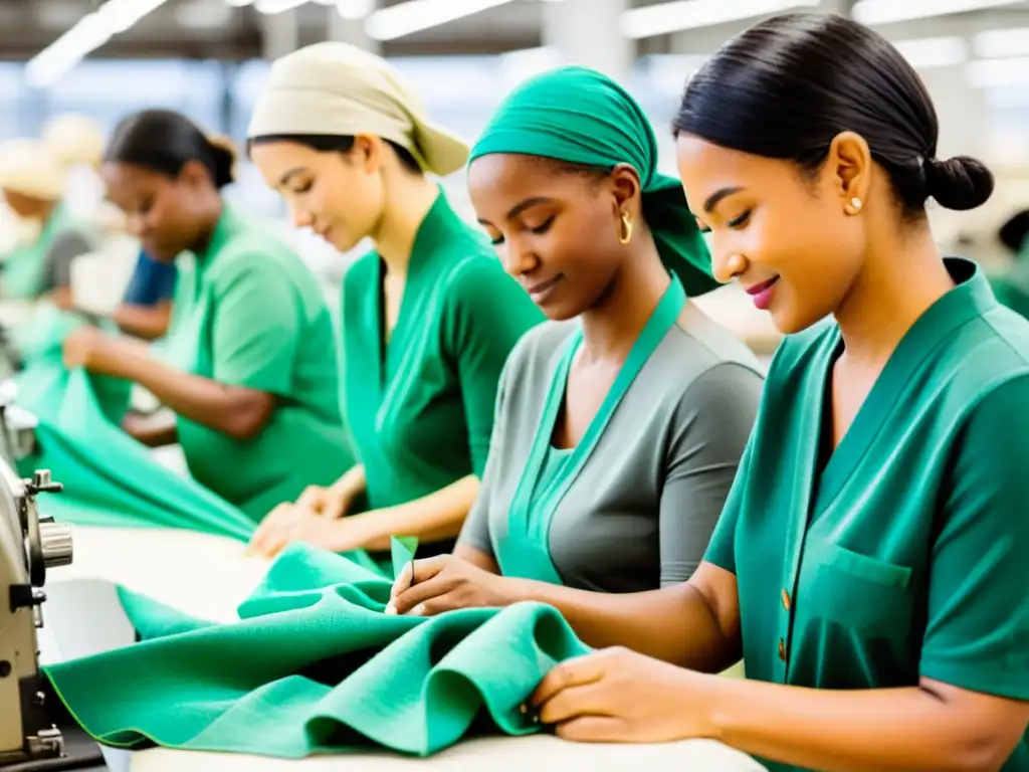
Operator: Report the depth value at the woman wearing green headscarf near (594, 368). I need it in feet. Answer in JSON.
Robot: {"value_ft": 7}
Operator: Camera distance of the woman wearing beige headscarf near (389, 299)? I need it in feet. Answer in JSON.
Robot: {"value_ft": 8}
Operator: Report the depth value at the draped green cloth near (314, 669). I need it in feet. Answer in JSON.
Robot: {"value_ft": 6}
